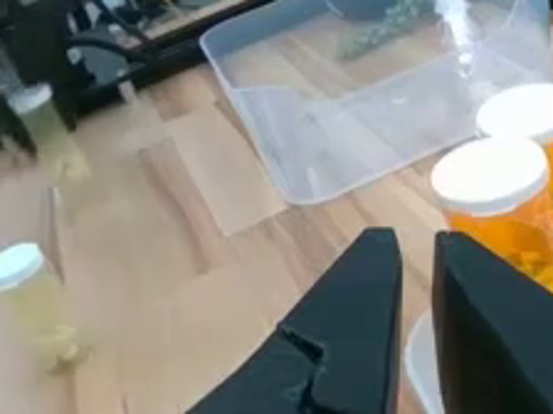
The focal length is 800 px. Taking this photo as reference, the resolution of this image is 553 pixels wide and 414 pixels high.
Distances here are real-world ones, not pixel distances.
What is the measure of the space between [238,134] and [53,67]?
0.469 ft

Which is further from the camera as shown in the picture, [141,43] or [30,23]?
[141,43]

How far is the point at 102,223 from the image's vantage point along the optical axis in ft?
1.717

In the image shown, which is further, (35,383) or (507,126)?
(35,383)

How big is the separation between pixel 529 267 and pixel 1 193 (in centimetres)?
43.5

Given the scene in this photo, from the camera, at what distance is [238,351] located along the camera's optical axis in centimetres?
37.0

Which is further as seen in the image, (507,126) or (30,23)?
(30,23)

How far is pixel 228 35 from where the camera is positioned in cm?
59.6

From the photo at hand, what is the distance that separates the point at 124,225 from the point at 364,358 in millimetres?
450

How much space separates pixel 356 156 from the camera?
1.470ft

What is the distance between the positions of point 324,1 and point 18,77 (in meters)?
0.231

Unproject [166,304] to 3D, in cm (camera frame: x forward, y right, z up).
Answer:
(42.0, -5.4, -4.8)

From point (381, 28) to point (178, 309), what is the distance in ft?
0.967

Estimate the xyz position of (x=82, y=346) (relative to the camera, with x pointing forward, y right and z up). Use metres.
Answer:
(0.417, -0.095, -0.068)

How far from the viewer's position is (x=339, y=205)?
444mm

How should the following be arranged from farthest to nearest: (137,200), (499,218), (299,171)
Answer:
(137,200), (299,171), (499,218)

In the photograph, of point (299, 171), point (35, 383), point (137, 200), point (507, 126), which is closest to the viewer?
point (507, 126)

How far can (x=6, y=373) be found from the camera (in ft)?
1.374

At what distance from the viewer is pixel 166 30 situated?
765 mm

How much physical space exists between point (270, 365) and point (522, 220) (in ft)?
0.804

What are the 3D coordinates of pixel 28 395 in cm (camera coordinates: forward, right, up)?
(39.6, -11.4, -8.7)

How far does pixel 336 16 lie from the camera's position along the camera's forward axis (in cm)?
59.8

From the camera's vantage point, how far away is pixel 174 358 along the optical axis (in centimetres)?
38.1
